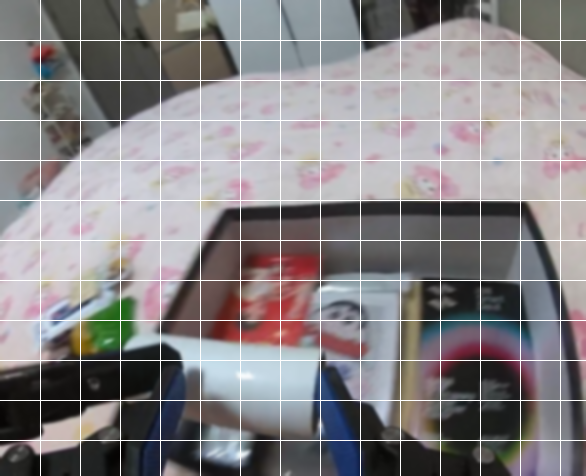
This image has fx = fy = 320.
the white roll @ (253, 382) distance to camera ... 11.2 cm
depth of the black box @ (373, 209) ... 28.0 cm
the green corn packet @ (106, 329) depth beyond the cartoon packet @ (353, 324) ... 8.3 cm
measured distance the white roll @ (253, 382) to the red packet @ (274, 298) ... 19.1 cm
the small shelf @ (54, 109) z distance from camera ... 196.2 cm
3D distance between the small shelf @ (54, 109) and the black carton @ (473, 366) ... 294.1 cm
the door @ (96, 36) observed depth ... 203.8 cm
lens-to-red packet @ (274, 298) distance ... 30.3 cm
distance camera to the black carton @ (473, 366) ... 20.7 cm
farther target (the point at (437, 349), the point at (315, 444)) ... The point at (437, 349)
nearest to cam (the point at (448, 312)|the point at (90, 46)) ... The point at (448, 312)
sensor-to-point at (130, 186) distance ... 67.3 cm
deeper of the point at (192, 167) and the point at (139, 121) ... The point at (139, 121)
